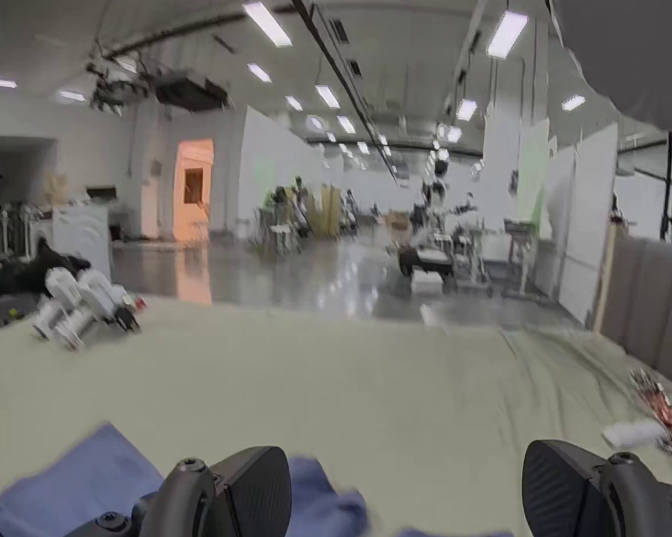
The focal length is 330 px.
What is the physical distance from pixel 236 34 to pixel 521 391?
7.697 meters

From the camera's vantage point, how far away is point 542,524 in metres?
0.054

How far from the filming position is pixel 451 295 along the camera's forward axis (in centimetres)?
337.3

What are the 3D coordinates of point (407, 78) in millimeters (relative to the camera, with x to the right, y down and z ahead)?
(1456, -4532, 6881)

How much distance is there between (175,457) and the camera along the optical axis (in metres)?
0.386

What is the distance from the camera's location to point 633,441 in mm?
328

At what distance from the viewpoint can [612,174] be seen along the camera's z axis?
6.080 feet

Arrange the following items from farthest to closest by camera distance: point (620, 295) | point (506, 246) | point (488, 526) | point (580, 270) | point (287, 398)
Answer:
point (506, 246)
point (580, 270)
point (620, 295)
point (287, 398)
point (488, 526)

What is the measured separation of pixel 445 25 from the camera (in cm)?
499.8

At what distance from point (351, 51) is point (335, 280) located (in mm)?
5681

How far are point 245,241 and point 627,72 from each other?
6.750 m

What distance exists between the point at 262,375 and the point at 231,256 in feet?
16.188

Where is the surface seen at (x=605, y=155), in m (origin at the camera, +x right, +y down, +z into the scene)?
(2.144, -1.028, 1.983)

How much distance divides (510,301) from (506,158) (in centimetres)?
323.3

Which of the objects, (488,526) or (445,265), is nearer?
(488,526)

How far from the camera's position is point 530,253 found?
3.542 meters

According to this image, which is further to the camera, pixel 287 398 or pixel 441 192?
pixel 441 192

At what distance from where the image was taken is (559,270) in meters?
2.912

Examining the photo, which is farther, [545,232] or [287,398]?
[545,232]

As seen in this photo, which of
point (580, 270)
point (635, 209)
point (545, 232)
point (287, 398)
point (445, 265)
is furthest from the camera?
point (635, 209)

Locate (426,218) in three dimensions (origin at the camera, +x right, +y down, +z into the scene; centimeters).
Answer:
(113.3, -64.4, 403.3)

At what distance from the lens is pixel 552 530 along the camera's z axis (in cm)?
4.9

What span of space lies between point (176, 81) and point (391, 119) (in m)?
4.926
